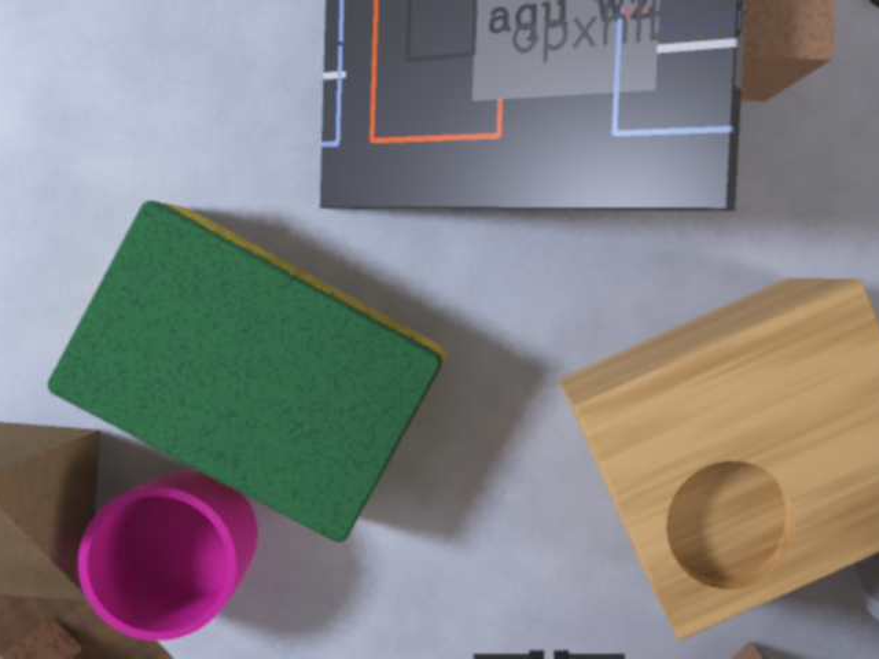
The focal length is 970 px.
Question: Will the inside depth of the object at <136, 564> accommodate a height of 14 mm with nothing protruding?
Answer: yes

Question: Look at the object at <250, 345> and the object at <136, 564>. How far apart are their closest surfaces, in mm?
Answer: 6 mm

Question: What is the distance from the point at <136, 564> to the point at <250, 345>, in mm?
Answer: 82 mm

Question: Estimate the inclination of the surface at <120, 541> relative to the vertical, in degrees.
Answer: 5°

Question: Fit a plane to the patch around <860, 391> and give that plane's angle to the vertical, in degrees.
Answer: 90°

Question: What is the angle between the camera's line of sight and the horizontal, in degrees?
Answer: 85°

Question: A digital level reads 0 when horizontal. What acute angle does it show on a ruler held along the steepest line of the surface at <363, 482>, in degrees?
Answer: 1°

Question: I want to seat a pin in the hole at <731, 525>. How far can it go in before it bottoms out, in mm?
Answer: 8 mm

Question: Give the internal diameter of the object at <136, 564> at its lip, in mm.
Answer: 38 mm

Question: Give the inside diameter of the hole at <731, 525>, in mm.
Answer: 32 mm

